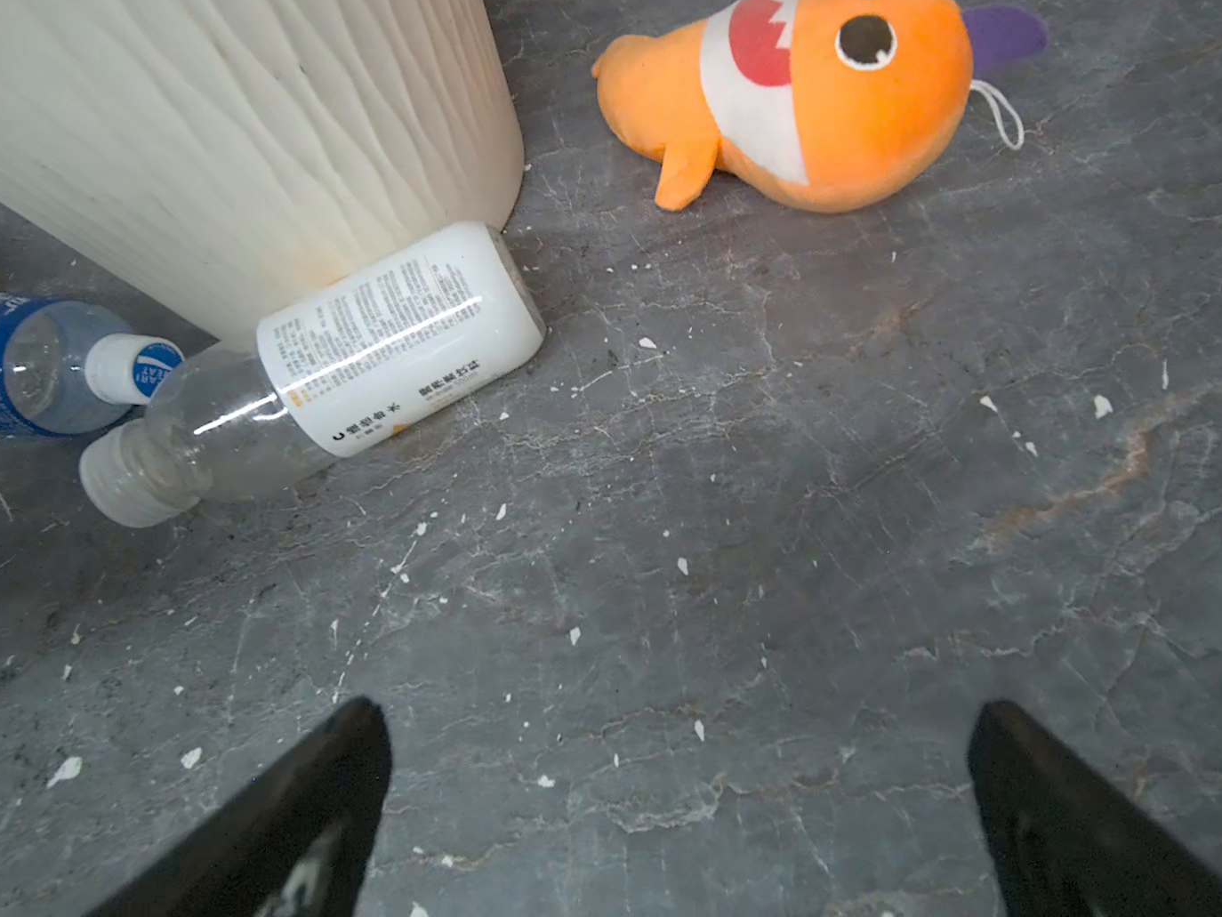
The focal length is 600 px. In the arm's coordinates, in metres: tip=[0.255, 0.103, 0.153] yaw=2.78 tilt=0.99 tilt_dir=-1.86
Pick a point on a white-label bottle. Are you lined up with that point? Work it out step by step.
White-label bottle: pixel (382, 354)
Spot straight below the gripper: (717, 738)
Offset right in the picture: about -0.129 m
Offset up in the picture: about 0.128 m
Picture right, in the arm's axes = (cos(yaw), sin(yaw)) = (cos(2.78), sin(2.78)) = (-0.935, 0.354)
Picture up, in the arm's axes = (-sin(yaw), cos(yaw)) = (-0.354, -0.935)
Move = offset right * picture right + offset up * picture up = -0.129 * (-0.935, 0.354) + 0.128 * (-0.354, -0.935) = (0.075, -0.165) m
New position = tip + move = (0.255, 0.103) + (0.075, -0.165) = (0.330, -0.062) m
Length of the move = sqrt(0.075^2 + (-0.165)^2) = 0.181 m
Lined up (within 0.02 m)? 0.181 >= 0.02, so no
